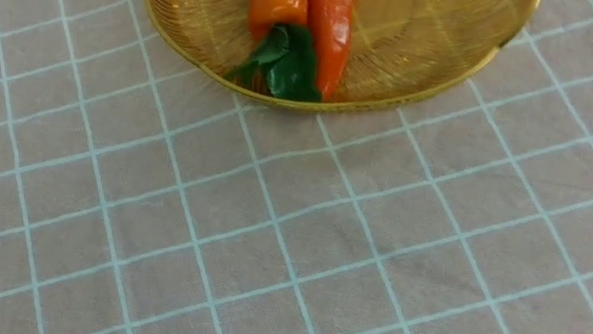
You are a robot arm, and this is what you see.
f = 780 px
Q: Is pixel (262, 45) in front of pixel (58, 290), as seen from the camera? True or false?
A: false
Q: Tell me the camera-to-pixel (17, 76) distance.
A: 51.3 cm
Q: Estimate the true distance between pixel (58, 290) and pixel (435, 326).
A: 20.9 cm
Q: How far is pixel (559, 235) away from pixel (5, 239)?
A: 31.7 cm
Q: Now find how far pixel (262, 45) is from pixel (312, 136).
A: 6.7 cm
